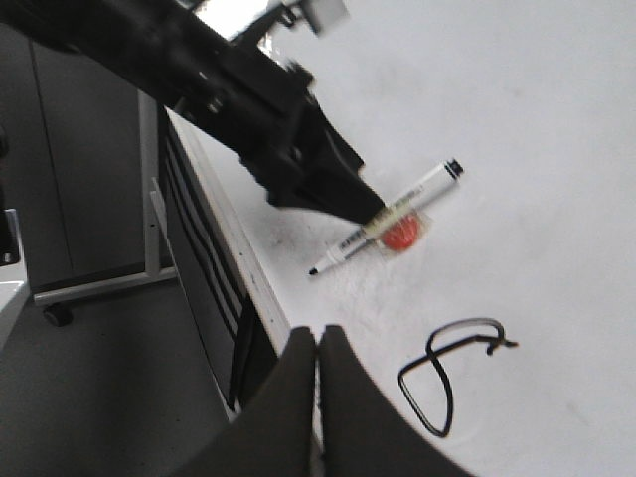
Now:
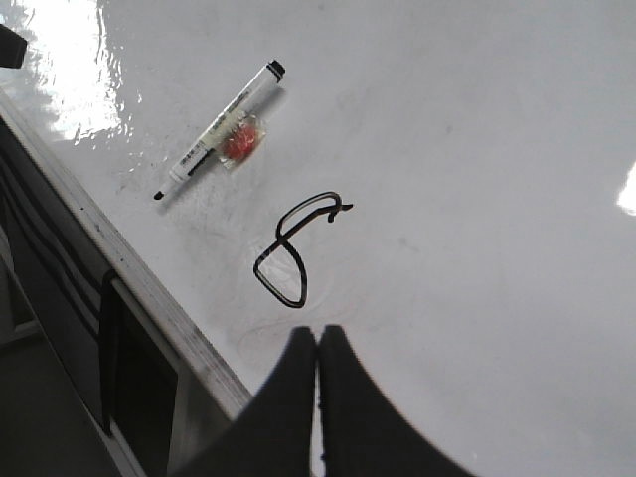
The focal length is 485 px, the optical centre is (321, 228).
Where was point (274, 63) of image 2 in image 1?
[453, 163]
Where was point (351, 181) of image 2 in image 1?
[519, 315]
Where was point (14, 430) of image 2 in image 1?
[149, 361]
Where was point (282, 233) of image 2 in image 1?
[433, 348]
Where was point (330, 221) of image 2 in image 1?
[489, 353]
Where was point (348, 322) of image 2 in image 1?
[493, 476]
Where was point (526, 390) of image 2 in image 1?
out of view
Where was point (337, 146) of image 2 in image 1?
[508, 269]
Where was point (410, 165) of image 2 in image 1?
[593, 321]
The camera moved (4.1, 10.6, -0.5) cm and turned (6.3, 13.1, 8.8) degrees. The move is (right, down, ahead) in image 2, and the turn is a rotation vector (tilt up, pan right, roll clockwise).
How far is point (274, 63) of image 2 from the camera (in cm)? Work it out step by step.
Match in image 1: (453, 163)
Lens distortion: small
With the camera's turn undone = (453, 163) rotated by (-6.3, -13.1, -8.8) degrees = (332, 208)
Parallax in y = 208 − 63 = 145 px
Pixels from centre = 208 − 228 = -20 px
Depth = (focal length × move down − pixels from centre × move ahead) ÷ parallax = (485 × 10.6 − (-20) × (-0.5)) ÷ 145 = (5141 − 10) ÷ 145 = 5131 ÷ 145 = 35.4 cm
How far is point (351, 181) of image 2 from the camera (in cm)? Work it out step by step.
Match in image 1: (519, 315)
Lens distortion: small
With the camera's turn undone = (519, 315) rotated by (-6.3, -13.1, -8.8) degrees = (416, 342)
Parallax in y = 342 − 181 = 161 px
Pixels from centre = 342 − 228 = 114 px
Depth = (focal length × move down − pixels from centre × move ahead) ÷ parallax = (485 × 10.6 − 114 × (-0.5)) ÷ 161 = (5141 − (-57)) ÷ 161 = 5198 ÷ 161 = 32.3 cm
